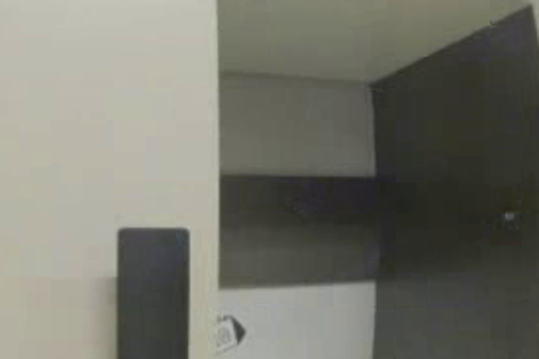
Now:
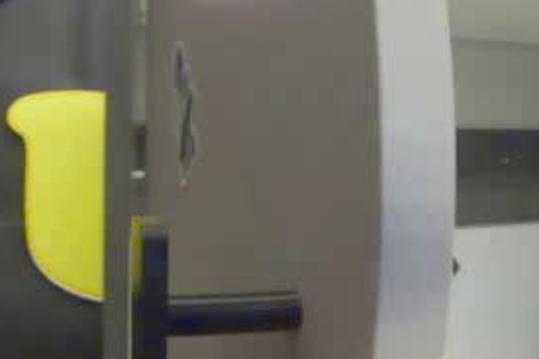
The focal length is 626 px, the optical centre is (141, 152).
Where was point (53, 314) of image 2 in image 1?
out of view
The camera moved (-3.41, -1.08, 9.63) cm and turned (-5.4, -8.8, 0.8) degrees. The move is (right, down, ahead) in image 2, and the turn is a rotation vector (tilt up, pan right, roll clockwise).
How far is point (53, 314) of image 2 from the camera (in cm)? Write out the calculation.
Match in image 1: out of view, so can't triangulate
Depth by eye: about 80.5 cm
